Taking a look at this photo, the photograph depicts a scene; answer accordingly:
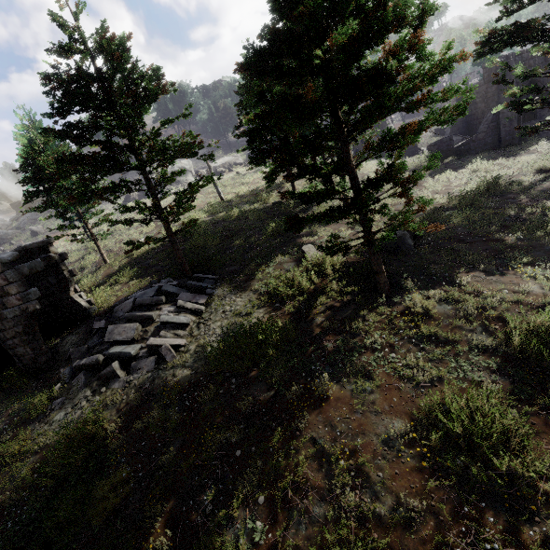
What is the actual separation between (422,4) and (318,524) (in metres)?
10.3

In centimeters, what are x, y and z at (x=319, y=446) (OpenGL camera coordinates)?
(84, -331, -578)

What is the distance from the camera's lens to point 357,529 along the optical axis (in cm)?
467

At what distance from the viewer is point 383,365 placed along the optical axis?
23.2ft

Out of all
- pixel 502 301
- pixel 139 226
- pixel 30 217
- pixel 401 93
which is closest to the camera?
pixel 401 93

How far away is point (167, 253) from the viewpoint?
1988 centimetres

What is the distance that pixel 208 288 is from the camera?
1312 cm

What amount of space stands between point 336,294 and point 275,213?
12884mm

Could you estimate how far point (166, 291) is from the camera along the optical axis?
41.0 ft

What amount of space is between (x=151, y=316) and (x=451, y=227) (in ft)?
42.0

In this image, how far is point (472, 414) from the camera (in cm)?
526

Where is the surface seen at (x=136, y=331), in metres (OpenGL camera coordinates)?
(-5.15, -2.09, -10.95)

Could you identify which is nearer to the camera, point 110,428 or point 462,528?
point 462,528

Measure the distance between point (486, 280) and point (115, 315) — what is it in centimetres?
1352

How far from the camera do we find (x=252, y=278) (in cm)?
1311

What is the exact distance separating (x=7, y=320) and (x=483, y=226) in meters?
18.9

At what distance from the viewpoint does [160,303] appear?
39.7 feet

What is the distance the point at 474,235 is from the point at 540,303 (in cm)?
496

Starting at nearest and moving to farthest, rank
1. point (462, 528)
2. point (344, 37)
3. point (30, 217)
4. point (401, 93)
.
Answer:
point (462, 528)
point (344, 37)
point (401, 93)
point (30, 217)

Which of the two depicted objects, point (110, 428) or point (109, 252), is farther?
point (109, 252)

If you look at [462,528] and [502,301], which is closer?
[462,528]

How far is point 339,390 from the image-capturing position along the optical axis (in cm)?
676

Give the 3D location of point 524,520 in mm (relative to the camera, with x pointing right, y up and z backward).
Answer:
(3476, -3431, -4262)
